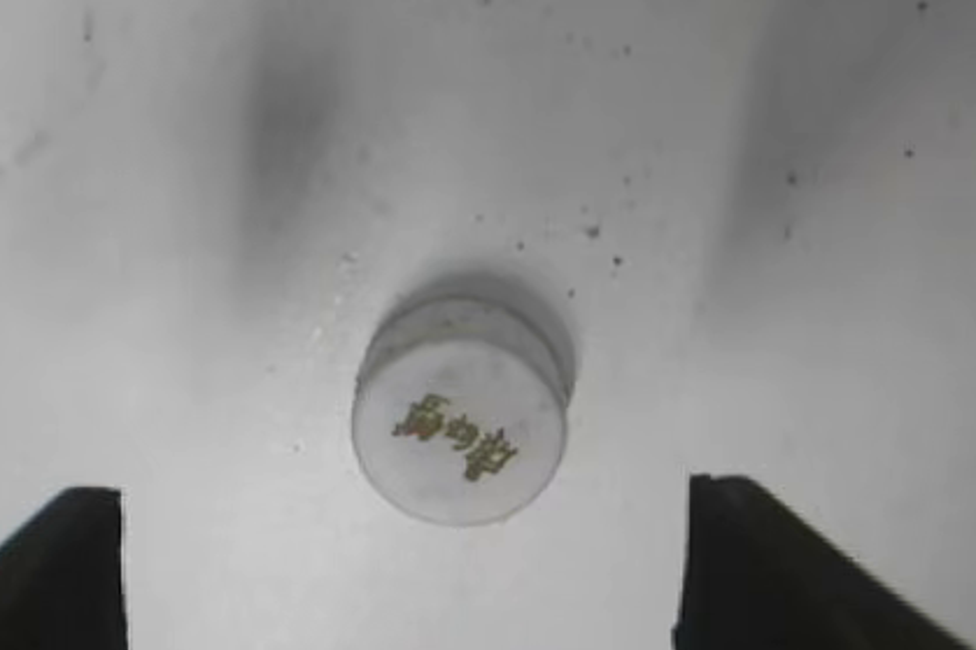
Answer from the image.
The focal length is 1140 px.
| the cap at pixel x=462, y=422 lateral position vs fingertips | 8 mm right. |
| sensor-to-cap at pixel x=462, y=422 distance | 148 mm. |
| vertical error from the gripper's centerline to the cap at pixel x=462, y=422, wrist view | 1 mm up. |
